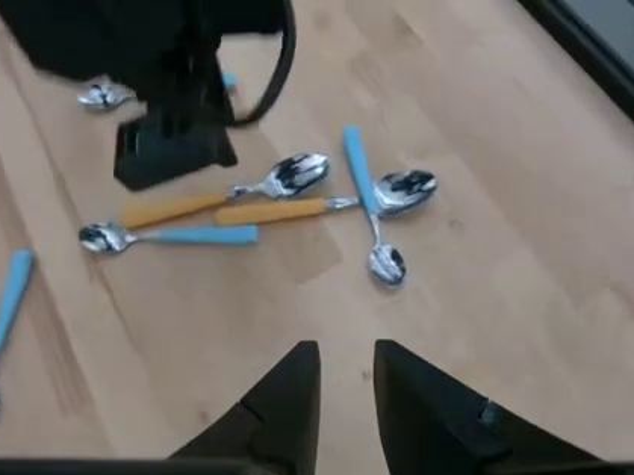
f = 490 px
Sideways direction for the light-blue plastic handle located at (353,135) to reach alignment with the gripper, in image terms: left.
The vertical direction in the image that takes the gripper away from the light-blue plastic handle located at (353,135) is down.
